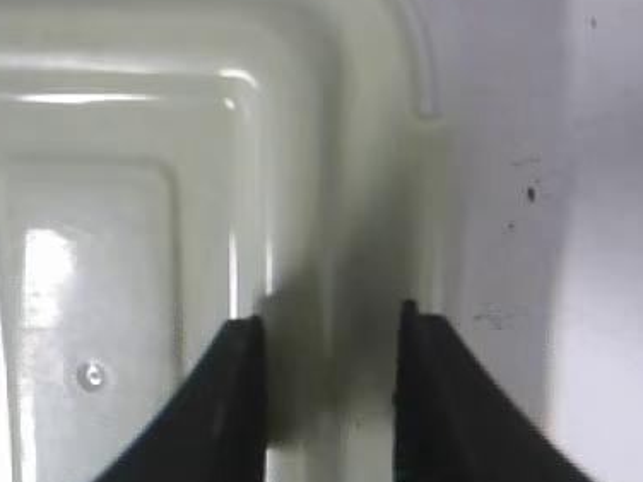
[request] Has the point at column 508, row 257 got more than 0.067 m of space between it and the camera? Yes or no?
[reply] yes
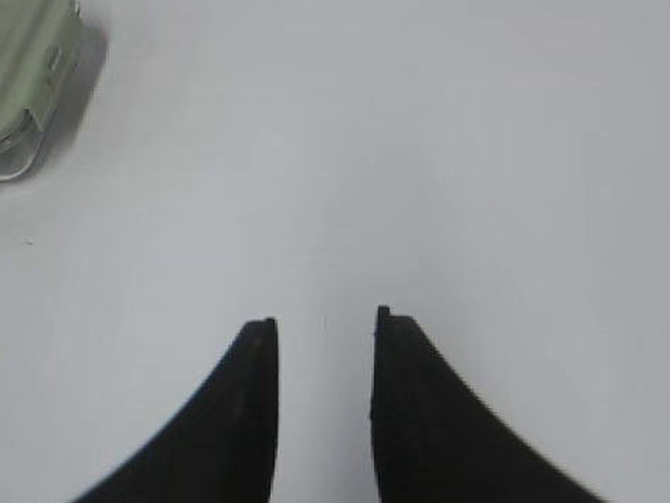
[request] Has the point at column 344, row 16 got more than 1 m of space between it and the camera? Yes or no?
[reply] no
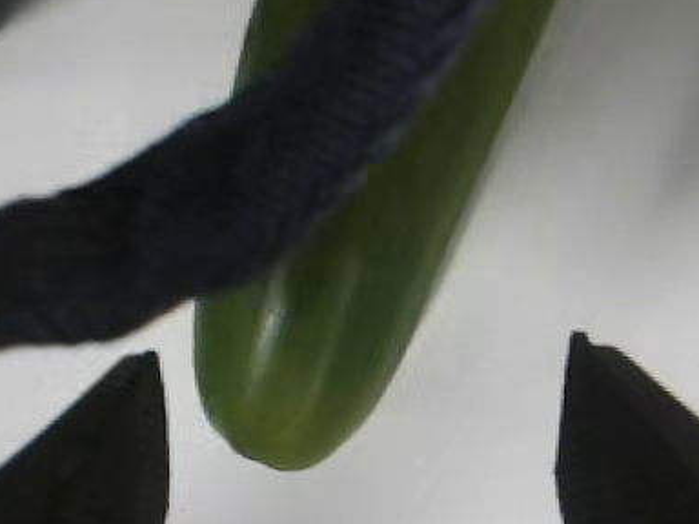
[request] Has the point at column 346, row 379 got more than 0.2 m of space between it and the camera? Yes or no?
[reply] no
